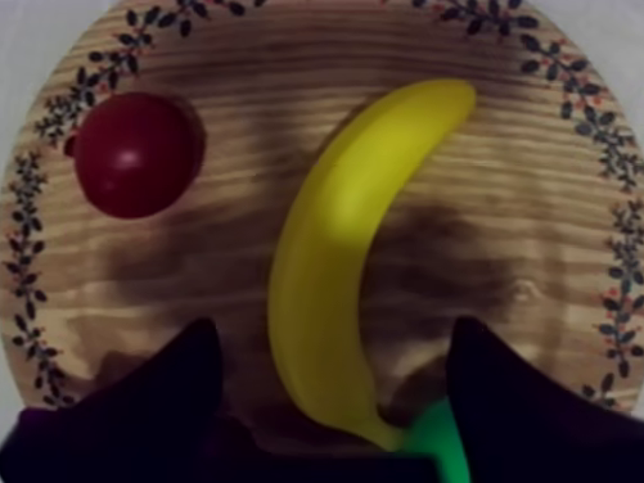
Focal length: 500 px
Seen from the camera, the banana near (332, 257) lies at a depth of 16 cm.
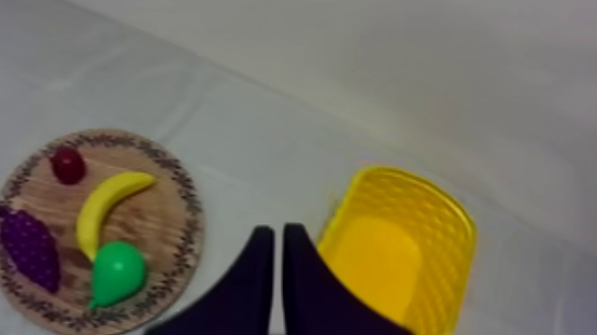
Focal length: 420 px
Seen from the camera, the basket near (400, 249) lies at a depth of 58 cm.
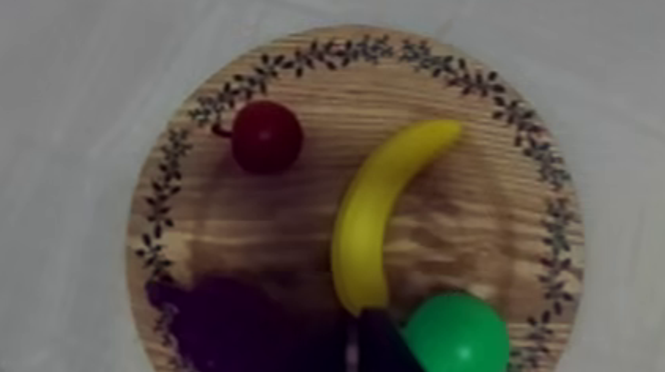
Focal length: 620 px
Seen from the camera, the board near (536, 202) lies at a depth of 39 cm.
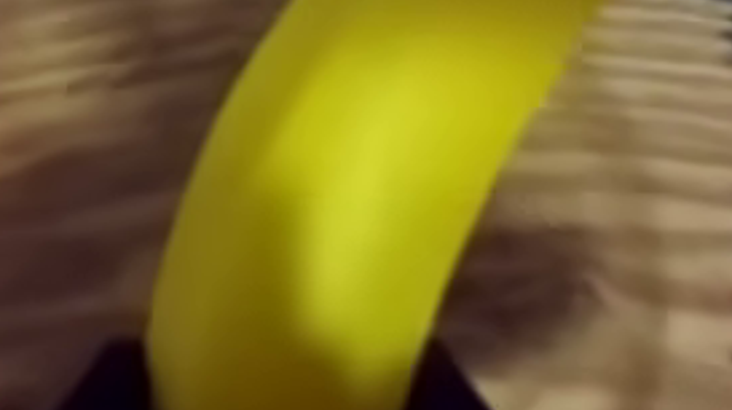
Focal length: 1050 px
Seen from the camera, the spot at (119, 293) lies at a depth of 22 cm.
